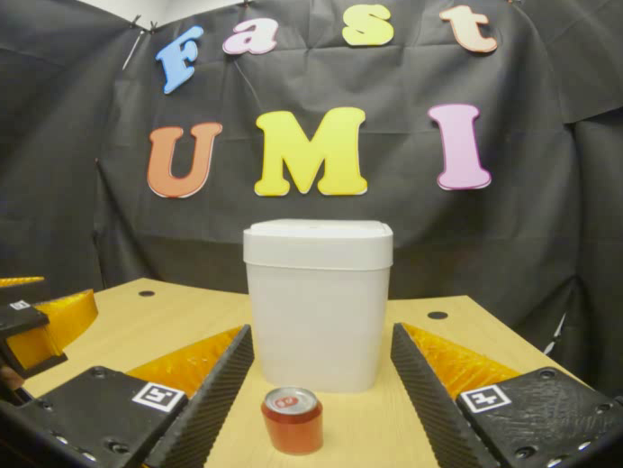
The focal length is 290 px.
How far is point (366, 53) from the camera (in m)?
0.884
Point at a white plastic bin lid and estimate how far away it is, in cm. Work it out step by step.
Location: (290, 242)
Edge pixels: (243, 242), (391, 246)
Size in the image = sqrt((391 - 243)^2 + (246 - 242)^2) = 148 px
Physical size: about 19.7 cm
Depth = focal length * physical size / size in the image = 290 * 19.7 / 148 = 38.6 cm
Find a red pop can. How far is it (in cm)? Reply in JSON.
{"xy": [293, 411], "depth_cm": 24.1}
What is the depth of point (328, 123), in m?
0.882
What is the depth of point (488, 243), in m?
0.778
